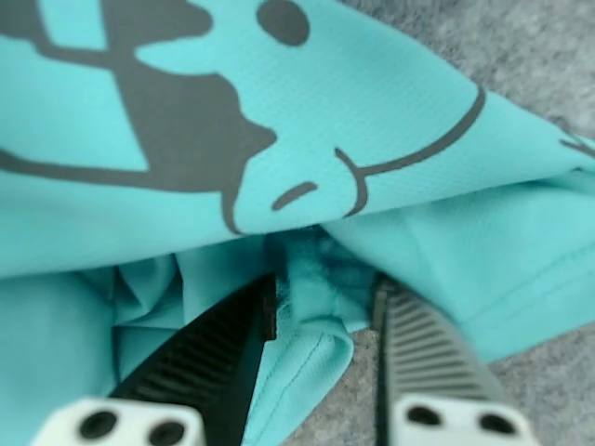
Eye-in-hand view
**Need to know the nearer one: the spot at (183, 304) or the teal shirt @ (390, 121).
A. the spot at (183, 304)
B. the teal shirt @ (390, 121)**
B

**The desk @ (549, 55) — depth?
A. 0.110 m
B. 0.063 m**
A

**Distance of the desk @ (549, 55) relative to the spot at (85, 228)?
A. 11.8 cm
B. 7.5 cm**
A

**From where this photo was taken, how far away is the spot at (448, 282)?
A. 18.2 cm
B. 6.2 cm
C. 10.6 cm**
C

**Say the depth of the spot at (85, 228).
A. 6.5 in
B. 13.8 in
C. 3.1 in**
C

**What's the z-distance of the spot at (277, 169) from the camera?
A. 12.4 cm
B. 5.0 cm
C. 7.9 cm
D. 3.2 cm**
C

